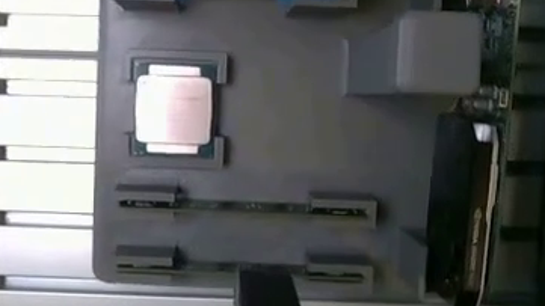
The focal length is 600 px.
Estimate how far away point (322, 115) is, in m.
0.34
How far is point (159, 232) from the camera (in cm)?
35.0
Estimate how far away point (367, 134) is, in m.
0.34
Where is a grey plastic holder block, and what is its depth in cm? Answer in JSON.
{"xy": [427, 55], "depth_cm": 20.3}
